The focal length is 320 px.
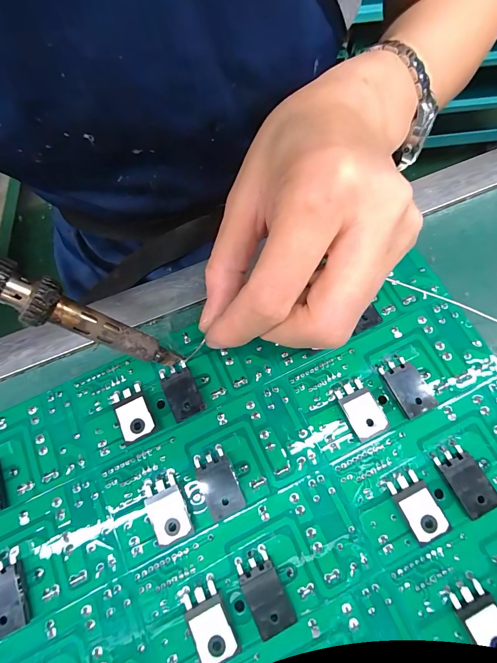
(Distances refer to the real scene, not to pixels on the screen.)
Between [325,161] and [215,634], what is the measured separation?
0.171 meters

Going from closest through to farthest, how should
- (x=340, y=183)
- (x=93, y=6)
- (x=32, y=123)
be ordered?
(x=340, y=183), (x=93, y=6), (x=32, y=123)

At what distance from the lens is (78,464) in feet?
0.484

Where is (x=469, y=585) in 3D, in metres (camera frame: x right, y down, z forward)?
(0.087, 0.100, 0.128)

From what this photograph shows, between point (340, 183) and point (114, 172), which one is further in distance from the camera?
point (114, 172)

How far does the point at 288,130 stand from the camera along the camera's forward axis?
4.68 inches

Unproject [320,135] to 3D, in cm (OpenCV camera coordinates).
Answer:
(2.3, -6.3, 10.5)

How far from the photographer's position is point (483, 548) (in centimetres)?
13.3

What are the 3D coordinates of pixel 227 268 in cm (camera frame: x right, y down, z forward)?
(-0.9, -2.6, 13.5)

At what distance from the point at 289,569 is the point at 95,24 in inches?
9.01

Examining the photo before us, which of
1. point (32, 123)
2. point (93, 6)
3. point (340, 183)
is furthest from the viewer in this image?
point (32, 123)

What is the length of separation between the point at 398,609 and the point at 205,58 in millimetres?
250

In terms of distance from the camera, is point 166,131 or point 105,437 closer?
point 105,437

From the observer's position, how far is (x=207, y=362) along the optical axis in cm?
16.0

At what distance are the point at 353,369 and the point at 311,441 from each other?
0.040m

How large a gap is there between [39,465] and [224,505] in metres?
0.087

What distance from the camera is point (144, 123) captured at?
0.168 metres

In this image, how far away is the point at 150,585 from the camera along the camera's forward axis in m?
0.133

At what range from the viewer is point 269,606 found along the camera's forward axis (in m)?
0.125

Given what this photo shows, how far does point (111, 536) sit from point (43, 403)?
69 mm

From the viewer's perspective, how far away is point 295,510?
13.9 cm

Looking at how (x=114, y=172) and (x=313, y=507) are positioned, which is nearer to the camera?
(x=313, y=507)

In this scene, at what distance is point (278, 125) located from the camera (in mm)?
125
